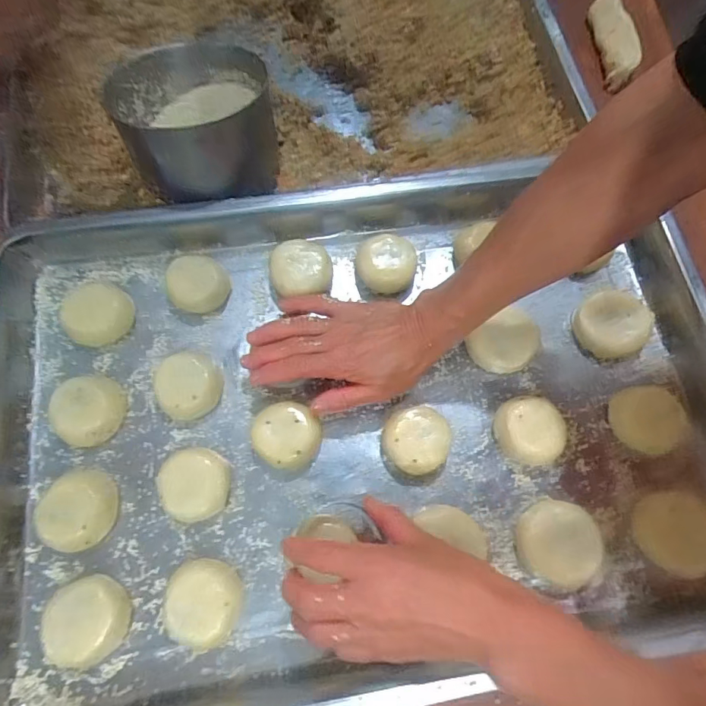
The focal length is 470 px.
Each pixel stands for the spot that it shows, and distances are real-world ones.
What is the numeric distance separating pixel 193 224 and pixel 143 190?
9.6 cm

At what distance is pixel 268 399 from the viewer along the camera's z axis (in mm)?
405

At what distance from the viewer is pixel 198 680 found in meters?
0.330

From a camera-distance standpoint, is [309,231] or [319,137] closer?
[309,231]

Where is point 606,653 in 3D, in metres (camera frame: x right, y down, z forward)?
(0.124, 0.146, 0.229)

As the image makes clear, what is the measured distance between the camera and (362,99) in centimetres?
54.9

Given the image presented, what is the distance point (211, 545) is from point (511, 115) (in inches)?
21.26

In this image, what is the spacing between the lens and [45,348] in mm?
407

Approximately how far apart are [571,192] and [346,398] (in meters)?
0.209

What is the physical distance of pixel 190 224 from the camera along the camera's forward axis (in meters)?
0.418

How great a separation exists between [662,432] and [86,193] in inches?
22.56

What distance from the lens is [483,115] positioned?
0.534m

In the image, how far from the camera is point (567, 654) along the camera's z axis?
0.758ft

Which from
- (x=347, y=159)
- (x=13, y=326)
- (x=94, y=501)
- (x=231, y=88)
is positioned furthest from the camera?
(x=347, y=159)

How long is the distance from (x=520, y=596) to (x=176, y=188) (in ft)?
1.343

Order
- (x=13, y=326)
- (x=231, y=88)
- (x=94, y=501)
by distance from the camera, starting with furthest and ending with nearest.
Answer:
(x=231, y=88) > (x=13, y=326) > (x=94, y=501)

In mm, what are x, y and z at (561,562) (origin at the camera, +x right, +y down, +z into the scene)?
(156, 157, 352)

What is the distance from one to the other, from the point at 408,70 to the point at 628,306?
36.2 cm

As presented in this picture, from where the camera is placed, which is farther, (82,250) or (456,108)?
(456,108)

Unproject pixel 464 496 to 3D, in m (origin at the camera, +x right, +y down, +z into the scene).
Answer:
(0.091, 0.118, 0.384)

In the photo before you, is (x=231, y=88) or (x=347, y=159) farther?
(x=347, y=159)

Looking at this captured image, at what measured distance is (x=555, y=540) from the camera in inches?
14.07

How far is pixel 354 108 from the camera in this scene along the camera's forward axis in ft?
1.792
